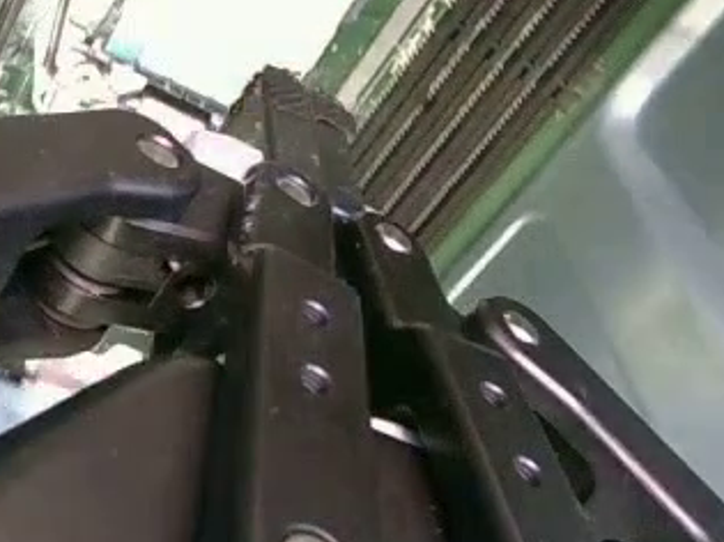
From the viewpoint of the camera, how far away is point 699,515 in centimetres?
10.7

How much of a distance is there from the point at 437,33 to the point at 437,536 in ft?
0.507

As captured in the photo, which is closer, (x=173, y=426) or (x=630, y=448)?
(x=173, y=426)

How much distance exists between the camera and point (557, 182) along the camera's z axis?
0.787ft

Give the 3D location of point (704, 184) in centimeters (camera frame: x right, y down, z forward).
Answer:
(7.0, -1.8, 19.9)

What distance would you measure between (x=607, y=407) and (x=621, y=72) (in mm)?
134

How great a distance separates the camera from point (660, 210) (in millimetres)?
207

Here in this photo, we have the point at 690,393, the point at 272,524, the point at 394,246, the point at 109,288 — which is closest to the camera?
the point at 272,524

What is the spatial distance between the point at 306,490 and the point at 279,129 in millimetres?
82

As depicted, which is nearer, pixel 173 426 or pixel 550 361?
pixel 173 426

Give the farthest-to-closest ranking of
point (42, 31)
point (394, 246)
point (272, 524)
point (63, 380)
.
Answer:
point (63, 380), point (42, 31), point (394, 246), point (272, 524)

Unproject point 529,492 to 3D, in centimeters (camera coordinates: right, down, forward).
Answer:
(1.5, 2.0, 8.6)

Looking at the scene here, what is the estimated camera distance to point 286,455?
72mm

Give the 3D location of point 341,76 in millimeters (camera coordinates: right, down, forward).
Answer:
(-5, -47, 221)

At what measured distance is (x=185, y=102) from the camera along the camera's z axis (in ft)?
0.710

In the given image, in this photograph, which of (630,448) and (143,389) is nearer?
(143,389)

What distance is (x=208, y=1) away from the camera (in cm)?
19.7

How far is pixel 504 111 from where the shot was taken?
232 millimetres

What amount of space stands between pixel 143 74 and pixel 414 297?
0.385ft

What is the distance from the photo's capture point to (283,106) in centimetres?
15.1

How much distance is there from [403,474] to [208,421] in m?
0.021

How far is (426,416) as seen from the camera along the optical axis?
0.319 feet
